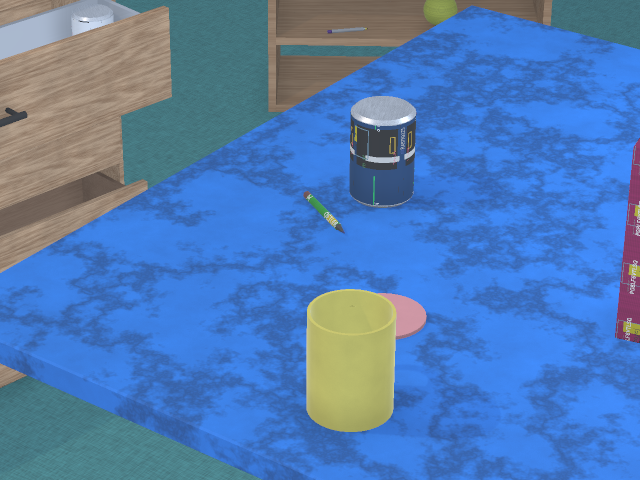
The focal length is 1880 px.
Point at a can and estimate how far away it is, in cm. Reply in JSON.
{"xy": [382, 151], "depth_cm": 210.8}
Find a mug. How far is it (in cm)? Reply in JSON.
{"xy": [350, 361], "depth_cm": 171.8}
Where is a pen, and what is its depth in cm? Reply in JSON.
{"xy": [323, 211], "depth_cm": 212.2}
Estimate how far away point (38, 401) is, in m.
3.10
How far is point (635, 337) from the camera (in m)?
1.89
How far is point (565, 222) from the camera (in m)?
2.12
